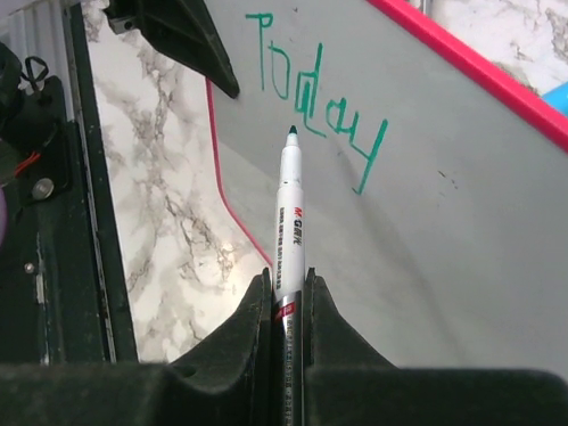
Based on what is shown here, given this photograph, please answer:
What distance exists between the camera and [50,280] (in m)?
0.515

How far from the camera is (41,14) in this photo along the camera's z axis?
741 millimetres

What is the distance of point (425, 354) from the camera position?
0.241 meters

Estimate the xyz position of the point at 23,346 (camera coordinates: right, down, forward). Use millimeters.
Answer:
(-278, 143, 487)

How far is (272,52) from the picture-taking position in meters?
0.240

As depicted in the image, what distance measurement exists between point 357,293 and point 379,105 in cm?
13.4

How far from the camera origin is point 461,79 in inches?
5.85

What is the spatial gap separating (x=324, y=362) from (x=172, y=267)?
42.2 centimetres

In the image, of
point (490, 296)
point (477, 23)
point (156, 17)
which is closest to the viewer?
point (490, 296)

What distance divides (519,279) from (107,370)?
0.546 feet

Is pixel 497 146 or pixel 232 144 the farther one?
pixel 232 144

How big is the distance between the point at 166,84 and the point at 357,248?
0.432 meters

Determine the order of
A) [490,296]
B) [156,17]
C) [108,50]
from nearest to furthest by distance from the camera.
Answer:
[490,296], [156,17], [108,50]

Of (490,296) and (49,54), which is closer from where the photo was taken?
(490,296)

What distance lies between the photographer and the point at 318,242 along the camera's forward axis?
29.6cm

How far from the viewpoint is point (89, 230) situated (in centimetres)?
53.3

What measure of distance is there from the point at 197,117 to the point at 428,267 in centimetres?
41.4

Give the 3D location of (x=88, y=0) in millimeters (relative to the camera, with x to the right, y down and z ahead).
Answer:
(-306, -333, 726)

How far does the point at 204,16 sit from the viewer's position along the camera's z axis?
0.279 metres

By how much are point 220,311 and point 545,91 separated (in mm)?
395

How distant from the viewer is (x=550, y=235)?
14.4cm

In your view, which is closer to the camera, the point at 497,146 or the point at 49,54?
the point at 497,146

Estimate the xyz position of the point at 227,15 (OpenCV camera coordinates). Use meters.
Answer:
(-0.033, -0.114, 0.264)
